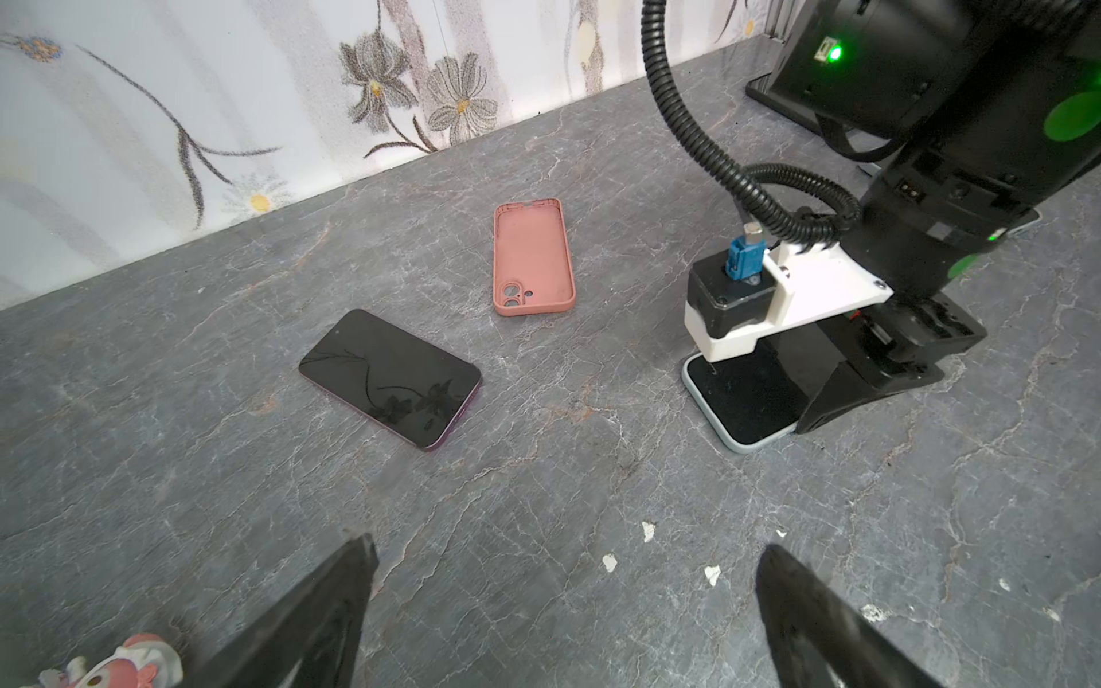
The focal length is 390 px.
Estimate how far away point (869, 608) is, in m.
0.211
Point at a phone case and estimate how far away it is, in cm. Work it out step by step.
Location: (533, 266)
Opposite edges: (494, 261), (569, 253)
Apparent size = √((569 - 494)² + (261 - 253)²) = 75 px
Real size ≈ 7.5 cm
Depth = focal length · real size / apparent size = 390 · 7.5 / 75 = 39.0 cm
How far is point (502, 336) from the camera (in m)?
0.334
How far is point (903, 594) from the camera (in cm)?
21.4
